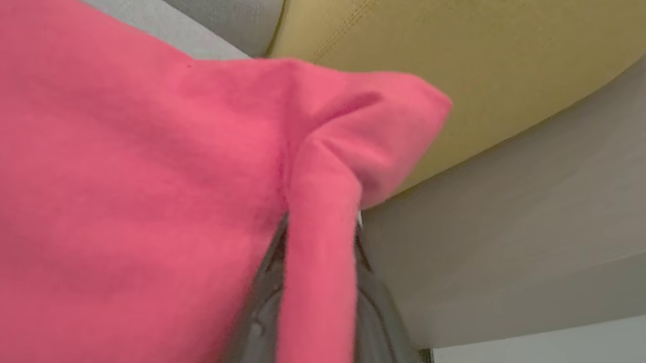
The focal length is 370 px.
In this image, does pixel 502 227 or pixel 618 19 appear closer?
pixel 618 19

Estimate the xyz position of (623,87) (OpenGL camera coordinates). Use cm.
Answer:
(35.3, 11.1, -43.4)

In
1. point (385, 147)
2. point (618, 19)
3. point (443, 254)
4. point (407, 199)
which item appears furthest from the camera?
point (407, 199)

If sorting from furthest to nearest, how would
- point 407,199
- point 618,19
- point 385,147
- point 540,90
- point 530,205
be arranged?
point 407,199 → point 530,205 → point 540,90 → point 618,19 → point 385,147

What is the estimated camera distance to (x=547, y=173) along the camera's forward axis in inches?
18.22

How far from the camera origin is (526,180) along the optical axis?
0.478 metres

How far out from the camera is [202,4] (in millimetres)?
403

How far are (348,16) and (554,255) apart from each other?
35.3cm

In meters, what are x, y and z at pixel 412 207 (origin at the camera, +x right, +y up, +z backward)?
(0.144, -0.042, -0.599)

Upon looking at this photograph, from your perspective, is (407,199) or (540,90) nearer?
(540,90)

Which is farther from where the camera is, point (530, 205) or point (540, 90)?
point (530, 205)

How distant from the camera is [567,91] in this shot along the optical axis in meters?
0.415

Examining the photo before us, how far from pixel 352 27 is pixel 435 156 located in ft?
0.685

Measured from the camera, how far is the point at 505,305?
459mm

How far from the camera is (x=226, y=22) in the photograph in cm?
42.7

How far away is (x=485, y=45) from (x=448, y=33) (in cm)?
4.0

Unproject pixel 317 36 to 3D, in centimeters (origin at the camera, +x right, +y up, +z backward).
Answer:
(-0.7, 16.6, -42.5)

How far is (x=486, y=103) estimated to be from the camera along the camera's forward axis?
1.407ft

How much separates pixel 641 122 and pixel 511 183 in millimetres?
151

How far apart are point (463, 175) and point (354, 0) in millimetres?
299

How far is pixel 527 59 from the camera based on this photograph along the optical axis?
0.383m

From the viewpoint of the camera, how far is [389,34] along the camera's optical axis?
38.0cm

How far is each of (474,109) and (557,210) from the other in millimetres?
156
